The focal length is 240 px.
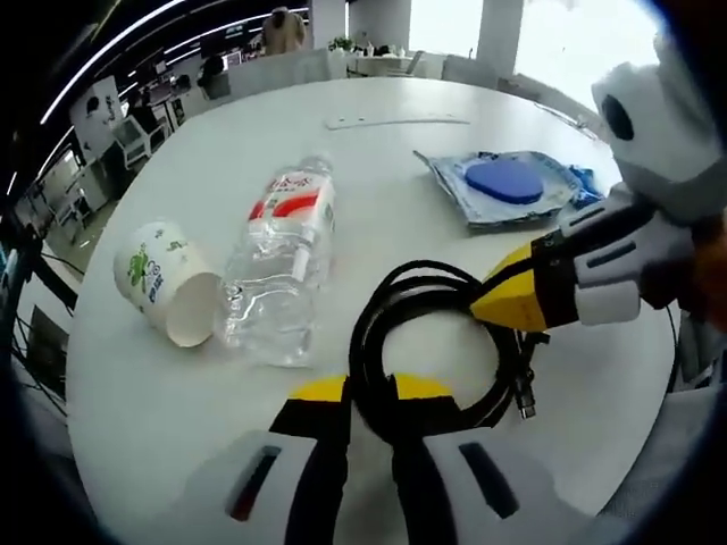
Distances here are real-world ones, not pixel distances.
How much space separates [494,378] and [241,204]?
10.54 inches

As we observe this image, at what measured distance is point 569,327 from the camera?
13.9 centimetres

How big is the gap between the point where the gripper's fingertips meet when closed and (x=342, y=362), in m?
0.015

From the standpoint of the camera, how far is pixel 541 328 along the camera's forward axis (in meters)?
0.097

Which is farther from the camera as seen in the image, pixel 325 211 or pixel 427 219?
pixel 427 219

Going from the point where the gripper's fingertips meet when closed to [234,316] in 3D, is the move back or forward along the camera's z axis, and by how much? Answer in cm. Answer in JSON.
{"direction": "back", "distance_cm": 2.4}

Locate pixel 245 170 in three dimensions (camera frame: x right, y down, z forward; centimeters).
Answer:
(-16.1, -12.9, 26.1)

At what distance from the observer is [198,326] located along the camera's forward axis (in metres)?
0.119

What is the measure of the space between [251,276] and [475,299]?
12.4 centimetres

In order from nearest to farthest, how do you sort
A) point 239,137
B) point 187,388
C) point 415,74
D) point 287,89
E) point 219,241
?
point 187,388, point 219,241, point 239,137, point 287,89, point 415,74

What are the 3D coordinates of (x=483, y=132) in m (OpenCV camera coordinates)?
(0.217, -0.265, 0.366)

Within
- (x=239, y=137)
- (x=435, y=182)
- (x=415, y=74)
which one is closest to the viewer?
(x=435, y=182)

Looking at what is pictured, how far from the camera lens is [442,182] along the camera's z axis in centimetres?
20.4

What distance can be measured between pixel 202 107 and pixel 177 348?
4206 millimetres

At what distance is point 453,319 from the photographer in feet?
0.482

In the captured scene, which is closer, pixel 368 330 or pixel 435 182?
pixel 368 330

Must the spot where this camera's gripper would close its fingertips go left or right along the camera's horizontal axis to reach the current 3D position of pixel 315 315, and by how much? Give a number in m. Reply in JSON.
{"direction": "left", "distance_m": 0.033}

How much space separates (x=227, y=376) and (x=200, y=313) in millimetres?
43

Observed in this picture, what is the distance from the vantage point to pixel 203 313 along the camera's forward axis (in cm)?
12.2

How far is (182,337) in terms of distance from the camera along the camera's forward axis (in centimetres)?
10.7

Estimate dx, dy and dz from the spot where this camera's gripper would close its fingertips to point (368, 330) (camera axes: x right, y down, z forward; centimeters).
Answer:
(0.2, -1.5, 1.3)

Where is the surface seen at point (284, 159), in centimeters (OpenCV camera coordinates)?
(-11.1, -14.3, 27.2)

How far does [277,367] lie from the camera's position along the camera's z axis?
127mm

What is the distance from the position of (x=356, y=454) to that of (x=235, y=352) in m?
0.096

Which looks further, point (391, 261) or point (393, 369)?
point (391, 261)

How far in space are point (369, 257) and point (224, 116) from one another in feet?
2.201

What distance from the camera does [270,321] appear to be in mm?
109
